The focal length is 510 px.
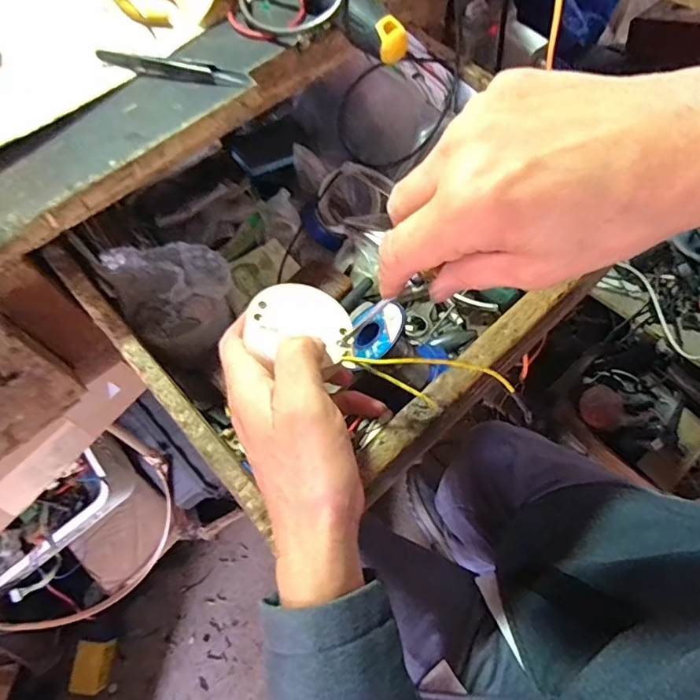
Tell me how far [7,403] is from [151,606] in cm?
71.9

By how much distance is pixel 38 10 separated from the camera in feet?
1.25

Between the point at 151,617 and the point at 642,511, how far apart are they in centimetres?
88.1

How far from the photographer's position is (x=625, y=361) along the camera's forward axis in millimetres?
840

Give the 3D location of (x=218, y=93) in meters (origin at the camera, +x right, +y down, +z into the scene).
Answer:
(-0.087, -0.170, 0.338)

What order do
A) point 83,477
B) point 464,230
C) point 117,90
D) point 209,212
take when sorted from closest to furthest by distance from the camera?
point 464,230, point 117,90, point 209,212, point 83,477

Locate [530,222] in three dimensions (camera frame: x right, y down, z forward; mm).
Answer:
(67, -47, 191)

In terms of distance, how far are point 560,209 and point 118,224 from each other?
38.5 cm

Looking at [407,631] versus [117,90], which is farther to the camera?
[407,631]

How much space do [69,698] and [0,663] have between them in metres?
0.14

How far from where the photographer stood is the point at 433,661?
0.44m

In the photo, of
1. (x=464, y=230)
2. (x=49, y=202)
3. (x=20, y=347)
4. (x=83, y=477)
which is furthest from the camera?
(x=83, y=477)

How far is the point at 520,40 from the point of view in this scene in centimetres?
52.9

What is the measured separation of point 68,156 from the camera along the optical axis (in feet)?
1.04

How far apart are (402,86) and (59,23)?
0.29m

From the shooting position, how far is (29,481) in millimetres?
676

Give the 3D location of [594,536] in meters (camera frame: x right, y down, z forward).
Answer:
(0.226, 0.172, 0.473)

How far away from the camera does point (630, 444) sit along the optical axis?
79.3 centimetres

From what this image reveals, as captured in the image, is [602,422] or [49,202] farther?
[602,422]

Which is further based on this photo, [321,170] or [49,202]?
[321,170]

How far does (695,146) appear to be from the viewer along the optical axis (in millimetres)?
178

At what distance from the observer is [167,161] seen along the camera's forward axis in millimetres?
332

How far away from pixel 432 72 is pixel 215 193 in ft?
0.76
